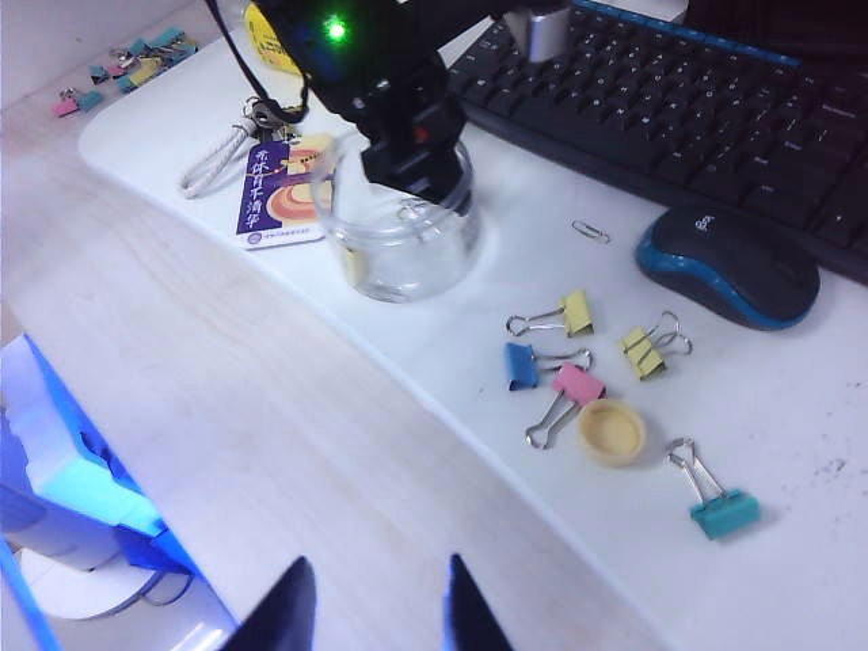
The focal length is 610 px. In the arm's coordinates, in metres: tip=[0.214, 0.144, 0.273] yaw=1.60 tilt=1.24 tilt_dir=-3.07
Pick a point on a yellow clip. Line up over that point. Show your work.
Yellow clip: pixel (577, 315)
Where the gripper would land: below the picture
Gap right in the picture ≈ 0.061 m
Gap up in the picture ≈ 0.199 m
Picture right, in the arm's axes = (cos(yaw), sin(yaw)) = (cos(1.60), sin(1.60)) = (-0.029, 1.000)
Picture up, in the arm's axes = (-sin(yaw), cos(yaw)) = (-1.000, -0.029)
Move = gap right × picture right + gap up × picture up = 0.061 × (-0.029, 1.000) + 0.199 × (-1.000, -0.029) = (-0.201, 0.055) m
New position = tip + move = (0.214, 0.144) + (-0.201, 0.055) = (0.013, 0.199) m
Length of the move = √((-0.201)² + 0.055²) = 0.208 m
Lined up to begin with (within 0.02 m)? 0.208 ≥ 0.02, so no
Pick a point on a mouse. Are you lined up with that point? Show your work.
Mouse: pixel (739, 267)
Where the gripper would land: below the picture
Gap right in the picture ≈ 0.144 m
Gap up in the picture ≈ 0.203 m
Picture right, in the arm's axes = (cos(yaw), sin(yaw)) = (cos(1.60), sin(1.60)) = (-0.029, 1.000)
Picture up, in the arm's axes = (-sin(yaw), cos(yaw)) = (-1.000, -0.029)
Move = gap right × picture right + gap up × picture up = 0.144 × (-0.029, 1.000) + 0.203 × (-1.000, -0.029) = (-0.207, 0.138) m
New position = tip + move = (0.214, 0.144) + (-0.207, 0.138) = (0.007, 0.282) m
Length of the move = √((-0.207)² + 0.138²) = 0.249 m
Lined up (within 0.02 m)? 0.249 ≥ 0.02, so no
